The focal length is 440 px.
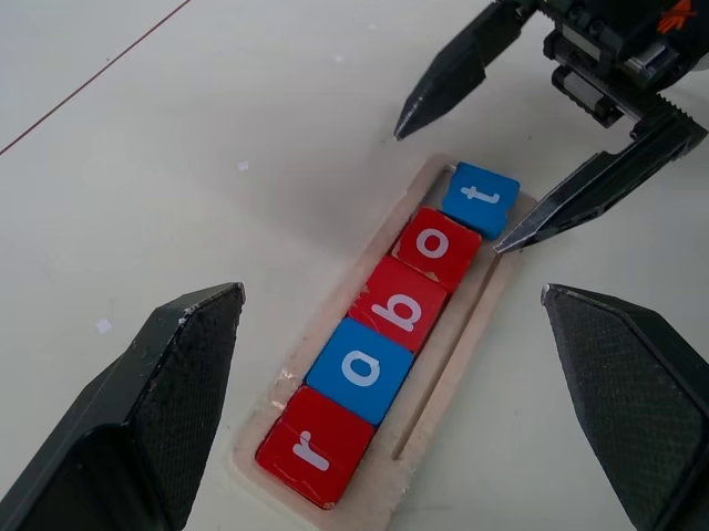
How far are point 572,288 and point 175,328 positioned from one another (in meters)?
0.081

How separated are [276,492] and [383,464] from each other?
0.122 feet

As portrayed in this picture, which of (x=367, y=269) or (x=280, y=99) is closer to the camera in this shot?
(x=367, y=269)

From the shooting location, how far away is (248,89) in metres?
0.224

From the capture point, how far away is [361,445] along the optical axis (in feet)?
0.485

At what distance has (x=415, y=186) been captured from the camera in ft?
0.670

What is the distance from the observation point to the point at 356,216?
0.637 feet

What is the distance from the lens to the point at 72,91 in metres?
0.217

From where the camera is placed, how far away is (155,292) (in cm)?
17.3

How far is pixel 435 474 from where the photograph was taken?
15.4cm

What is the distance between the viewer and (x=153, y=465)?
0.062 m

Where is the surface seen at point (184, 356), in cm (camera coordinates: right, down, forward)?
(-2.7, 1.5, 7.1)

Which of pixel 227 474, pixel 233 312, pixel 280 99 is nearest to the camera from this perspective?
pixel 233 312

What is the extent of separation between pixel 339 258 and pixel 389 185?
1.77 inches

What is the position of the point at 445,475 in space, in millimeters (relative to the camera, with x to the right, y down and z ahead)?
(33, 74, 154)

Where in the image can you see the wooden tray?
[487, 305]

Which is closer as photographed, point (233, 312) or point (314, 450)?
point (233, 312)
